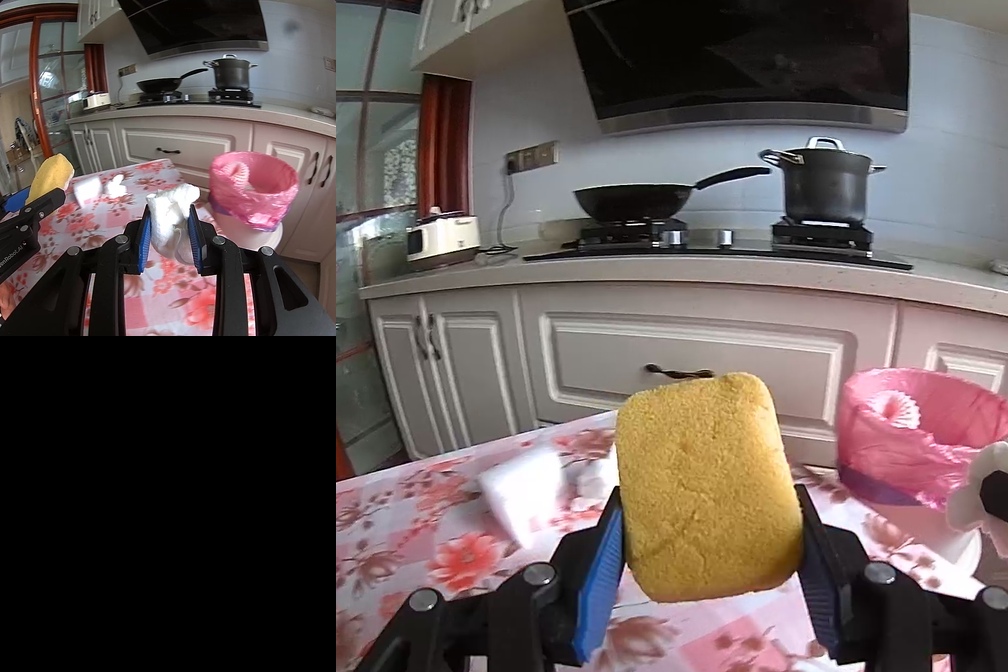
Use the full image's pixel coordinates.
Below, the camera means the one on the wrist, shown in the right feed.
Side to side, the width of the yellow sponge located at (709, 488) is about 5 centimetres.
